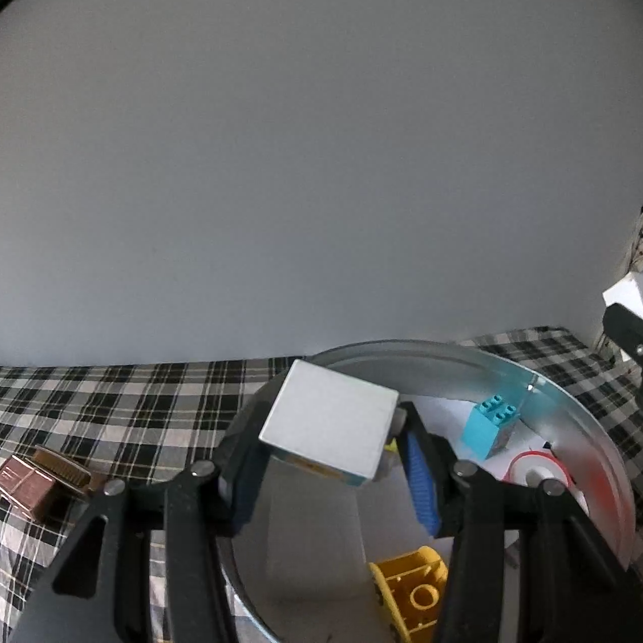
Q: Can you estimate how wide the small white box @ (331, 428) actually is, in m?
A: around 0.038 m
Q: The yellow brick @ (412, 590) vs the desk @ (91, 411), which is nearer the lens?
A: the yellow brick
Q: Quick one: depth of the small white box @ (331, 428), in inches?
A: around 3.6 in
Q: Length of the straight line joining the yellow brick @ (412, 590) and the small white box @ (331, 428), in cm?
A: around 9.7 cm
